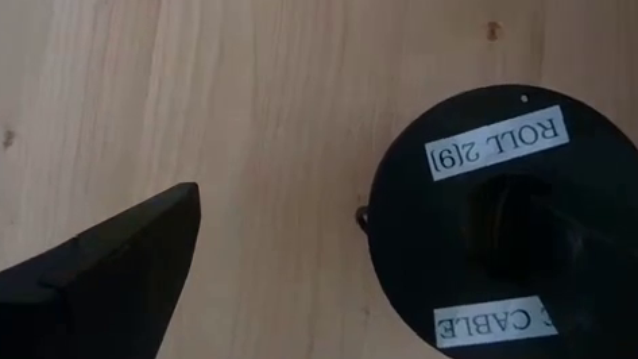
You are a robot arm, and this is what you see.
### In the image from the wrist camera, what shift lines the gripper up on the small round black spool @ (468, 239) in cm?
Right: 2.5 cm; down: 0.4 cm.

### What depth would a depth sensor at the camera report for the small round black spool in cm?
10.1 cm.

